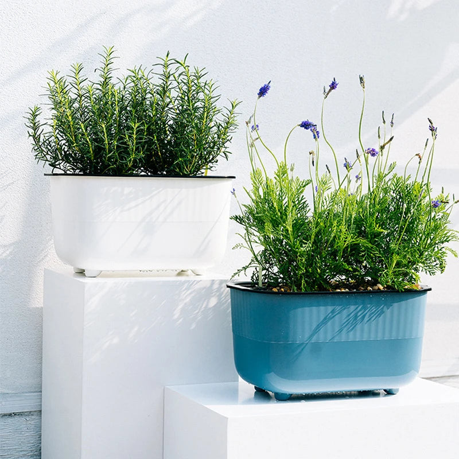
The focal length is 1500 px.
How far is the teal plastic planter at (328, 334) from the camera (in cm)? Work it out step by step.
Opposite edges: (232, 335), (423, 340)
Real span ≈ 34.8 cm
Span in the image = √((423 − 232)² + (340 − 335)²) = 191 px
Distance = focal length × real span ÷ span in the image = 1500 × 34.8 ÷ 191 = 273.3 cm
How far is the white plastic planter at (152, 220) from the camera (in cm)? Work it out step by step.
Opposite edges: (52, 226), (228, 227)
Real span ≈ 33.7 cm
Span in the image = √((228 − 52)² + (227 − 226)²) = 176 px
Distance = focal length × real span ÷ span in the image = 1500 × 33.7 ÷ 176 = 287.2 cm
